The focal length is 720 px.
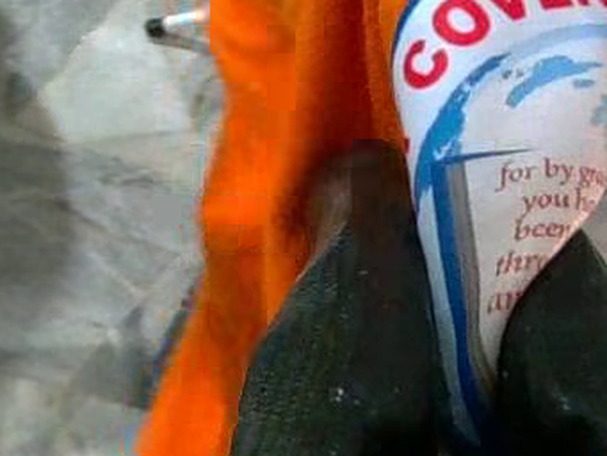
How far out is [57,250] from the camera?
947 mm

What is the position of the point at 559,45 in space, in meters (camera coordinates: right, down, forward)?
(0.022, -0.016, 0.060)

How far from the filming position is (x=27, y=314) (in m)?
0.91

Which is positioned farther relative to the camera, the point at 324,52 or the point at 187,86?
the point at 187,86

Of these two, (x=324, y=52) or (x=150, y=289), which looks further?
(x=150, y=289)

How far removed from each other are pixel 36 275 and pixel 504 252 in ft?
3.07

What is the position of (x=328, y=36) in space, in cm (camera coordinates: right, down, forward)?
(0.3, -2.4, 9.1)

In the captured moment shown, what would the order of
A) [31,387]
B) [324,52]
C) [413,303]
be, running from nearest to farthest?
1. [413,303]
2. [324,52]
3. [31,387]

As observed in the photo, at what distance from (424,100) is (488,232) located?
0.01 metres

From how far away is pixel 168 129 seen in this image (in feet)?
3.43

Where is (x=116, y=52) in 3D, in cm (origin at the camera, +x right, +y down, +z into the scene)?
(-27.2, -25.7, 107.5)

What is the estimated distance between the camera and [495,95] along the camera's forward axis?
60 millimetres

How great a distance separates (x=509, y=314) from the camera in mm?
63

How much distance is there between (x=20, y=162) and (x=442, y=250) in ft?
3.26

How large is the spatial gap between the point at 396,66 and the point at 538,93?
0.01m

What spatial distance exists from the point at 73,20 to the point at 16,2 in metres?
0.08

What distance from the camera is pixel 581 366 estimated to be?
5.6 cm

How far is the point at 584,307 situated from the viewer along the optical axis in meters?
0.06

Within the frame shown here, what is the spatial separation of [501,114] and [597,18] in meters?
0.01

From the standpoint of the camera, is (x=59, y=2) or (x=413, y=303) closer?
(x=413, y=303)

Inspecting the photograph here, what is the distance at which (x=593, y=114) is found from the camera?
60 millimetres

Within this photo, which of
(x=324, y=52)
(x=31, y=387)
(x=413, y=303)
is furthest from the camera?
(x=31, y=387)

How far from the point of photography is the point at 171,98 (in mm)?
1066
